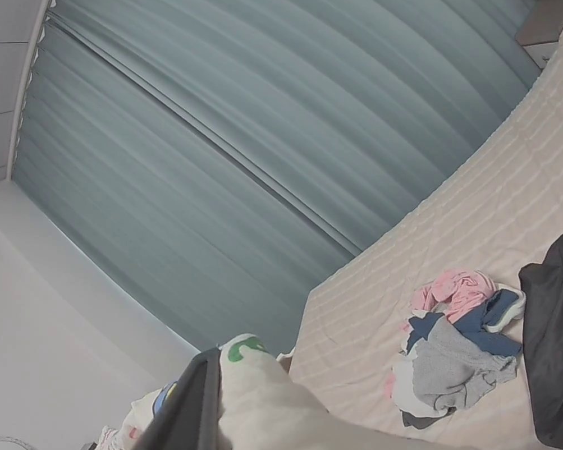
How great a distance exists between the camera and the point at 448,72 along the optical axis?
3.895 ft

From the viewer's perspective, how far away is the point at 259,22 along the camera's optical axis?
1.21 meters

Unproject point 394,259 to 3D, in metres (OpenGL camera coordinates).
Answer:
(0.441, -0.134, -1.124)

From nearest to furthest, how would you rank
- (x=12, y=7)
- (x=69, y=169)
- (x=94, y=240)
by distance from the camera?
(x=12, y=7) < (x=69, y=169) < (x=94, y=240)

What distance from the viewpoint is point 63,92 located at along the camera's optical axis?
1530 mm

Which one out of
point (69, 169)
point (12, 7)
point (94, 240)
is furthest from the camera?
point (94, 240)

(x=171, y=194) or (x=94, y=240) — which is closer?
(x=171, y=194)

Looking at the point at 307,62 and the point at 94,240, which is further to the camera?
the point at 94,240

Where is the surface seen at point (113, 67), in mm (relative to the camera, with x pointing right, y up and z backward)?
(-990, 964, -1408)

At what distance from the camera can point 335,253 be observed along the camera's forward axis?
5.587 ft

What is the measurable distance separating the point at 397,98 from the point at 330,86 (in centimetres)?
31.7

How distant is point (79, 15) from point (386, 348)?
2.33 meters

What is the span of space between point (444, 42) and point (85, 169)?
2.33 metres

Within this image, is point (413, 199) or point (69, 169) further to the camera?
point (69, 169)

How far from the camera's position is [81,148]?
1.71m

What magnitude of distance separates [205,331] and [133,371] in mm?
665

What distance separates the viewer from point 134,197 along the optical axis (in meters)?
1.80

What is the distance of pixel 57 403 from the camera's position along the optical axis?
5.187 ft

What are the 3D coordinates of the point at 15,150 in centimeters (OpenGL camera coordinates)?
(-232.6, 64.4, -183.6)

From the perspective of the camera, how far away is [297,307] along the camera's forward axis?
77.10 inches

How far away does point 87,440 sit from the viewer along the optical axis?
156.4 centimetres

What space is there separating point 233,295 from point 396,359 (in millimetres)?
1420

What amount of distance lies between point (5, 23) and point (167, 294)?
2.31m
